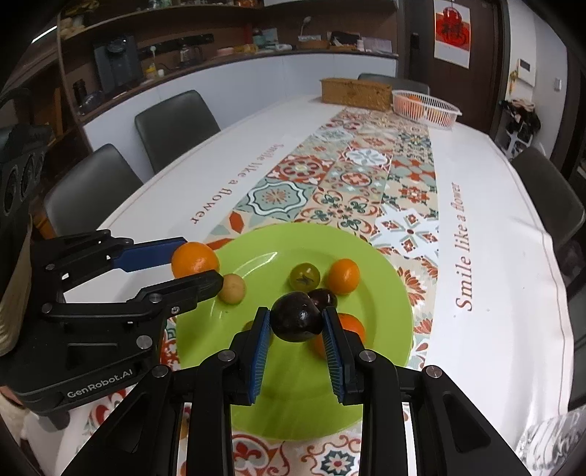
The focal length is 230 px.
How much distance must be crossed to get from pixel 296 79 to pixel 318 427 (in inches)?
79.16

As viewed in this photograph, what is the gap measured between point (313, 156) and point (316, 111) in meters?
0.35

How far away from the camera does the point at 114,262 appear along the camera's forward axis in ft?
0.36

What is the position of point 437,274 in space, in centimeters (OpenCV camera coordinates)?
(16.1, 2.6, 22.3)

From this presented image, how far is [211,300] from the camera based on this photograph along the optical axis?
8.31 inches

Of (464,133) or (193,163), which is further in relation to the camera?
(464,133)

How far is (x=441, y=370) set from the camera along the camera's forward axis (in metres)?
0.06

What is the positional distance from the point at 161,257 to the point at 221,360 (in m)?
0.10

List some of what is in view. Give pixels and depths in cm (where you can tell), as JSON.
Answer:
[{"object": "dark avocado", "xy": [297, 316], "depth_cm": 10.8}, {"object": "dark plum", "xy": [326, 297], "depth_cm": 18.6}, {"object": "plastic bottle", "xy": [549, 442]}, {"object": "tan round fruit", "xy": [232, 288], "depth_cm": 20.4}, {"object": "green fruit", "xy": [304, 275], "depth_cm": 20.5}]

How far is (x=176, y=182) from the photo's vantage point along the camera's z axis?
404 mm

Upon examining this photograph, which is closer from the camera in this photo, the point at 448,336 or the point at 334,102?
the point at 448,336

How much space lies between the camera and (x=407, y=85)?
73.0 centimetres

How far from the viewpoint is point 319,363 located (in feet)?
0.57

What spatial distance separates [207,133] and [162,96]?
309mm

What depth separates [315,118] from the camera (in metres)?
0.58

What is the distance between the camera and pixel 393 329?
173 mm

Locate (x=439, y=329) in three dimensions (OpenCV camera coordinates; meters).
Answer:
(0.142, 0.077, 0.182)

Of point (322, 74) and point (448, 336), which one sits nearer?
point (448, 336)
